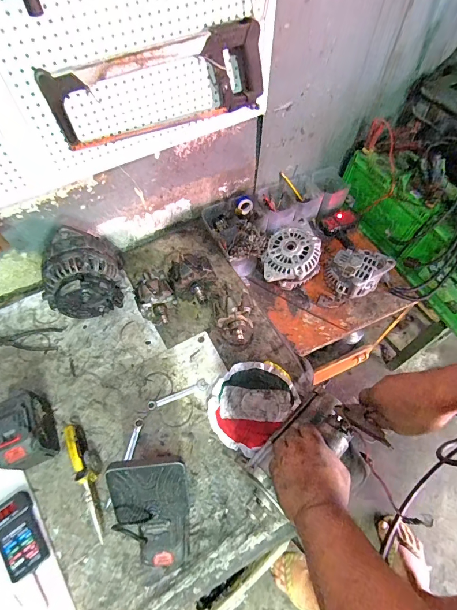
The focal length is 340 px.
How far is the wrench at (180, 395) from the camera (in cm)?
70.7
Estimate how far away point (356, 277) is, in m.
0.89
